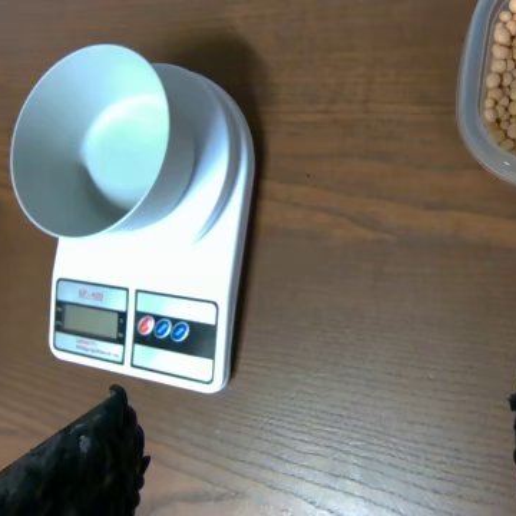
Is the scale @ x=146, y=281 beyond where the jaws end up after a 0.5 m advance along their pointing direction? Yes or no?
No
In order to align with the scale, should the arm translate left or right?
Left
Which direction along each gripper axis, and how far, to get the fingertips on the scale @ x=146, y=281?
Left 0.116 m / down 0.079 m / forward 0.214 m
